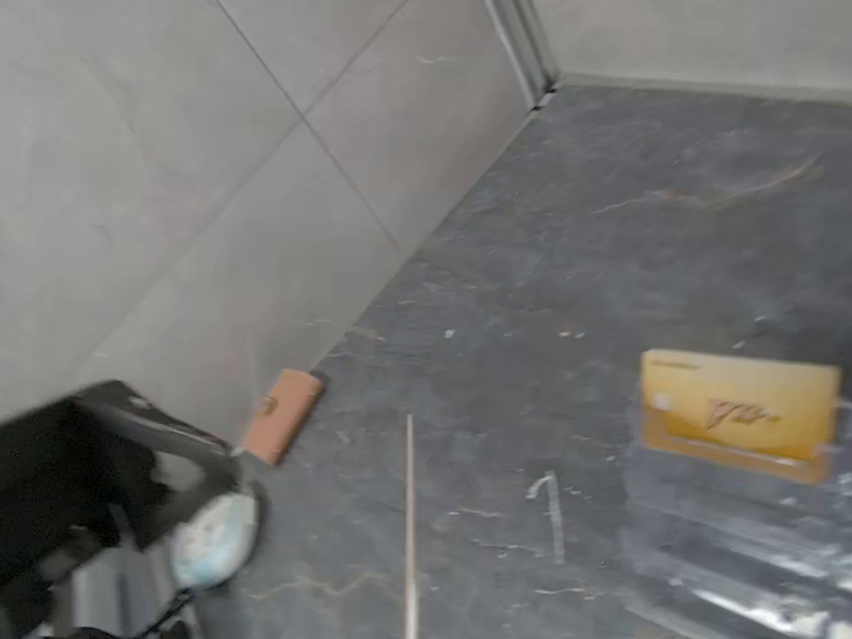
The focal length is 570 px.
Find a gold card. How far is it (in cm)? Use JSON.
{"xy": [752, 406], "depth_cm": 28.4}
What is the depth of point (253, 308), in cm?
72.1
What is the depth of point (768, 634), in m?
0.32
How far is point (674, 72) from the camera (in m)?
0.60
